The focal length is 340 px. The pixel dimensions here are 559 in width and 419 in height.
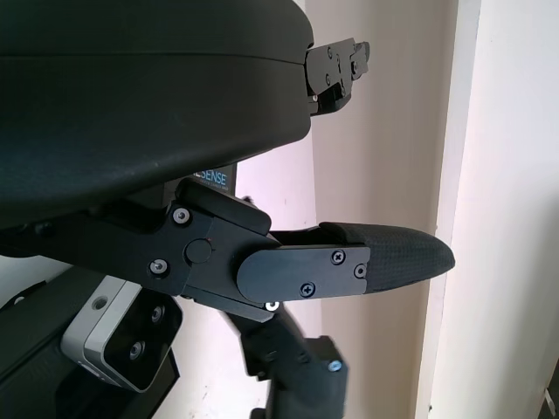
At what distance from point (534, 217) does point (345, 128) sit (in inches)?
10.17

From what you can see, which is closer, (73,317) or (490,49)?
(73,317)

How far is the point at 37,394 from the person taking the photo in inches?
4.13

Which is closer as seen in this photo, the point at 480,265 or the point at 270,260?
the point at 270,260

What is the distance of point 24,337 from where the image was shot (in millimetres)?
110

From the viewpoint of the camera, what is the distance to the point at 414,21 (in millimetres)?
385

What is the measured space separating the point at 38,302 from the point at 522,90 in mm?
470

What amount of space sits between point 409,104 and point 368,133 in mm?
62

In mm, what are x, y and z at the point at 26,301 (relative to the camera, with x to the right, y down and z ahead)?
(-95, 35, 128)

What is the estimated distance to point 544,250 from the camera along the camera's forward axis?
1.401 feet

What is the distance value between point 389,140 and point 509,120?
0.13m

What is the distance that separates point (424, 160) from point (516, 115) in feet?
0.36

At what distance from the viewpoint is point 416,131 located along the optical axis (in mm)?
432

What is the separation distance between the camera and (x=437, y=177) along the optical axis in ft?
1.45

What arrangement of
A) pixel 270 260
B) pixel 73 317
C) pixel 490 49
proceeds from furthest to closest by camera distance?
pixel 490 49
pixel 73 317
pixel 270 260

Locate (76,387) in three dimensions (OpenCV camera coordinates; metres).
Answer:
(-0.070, 0.062, 0.117)

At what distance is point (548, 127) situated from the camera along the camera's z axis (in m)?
0.38

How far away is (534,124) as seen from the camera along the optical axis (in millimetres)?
386

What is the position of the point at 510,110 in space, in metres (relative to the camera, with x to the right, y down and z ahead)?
(0.266, -0.112, 0.389)

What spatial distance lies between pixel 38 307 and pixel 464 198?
1.499 ft

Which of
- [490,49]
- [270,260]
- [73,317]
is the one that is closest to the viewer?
[270,260]

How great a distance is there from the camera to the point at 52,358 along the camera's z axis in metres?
0.11

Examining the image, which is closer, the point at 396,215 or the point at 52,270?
the point at 52,270
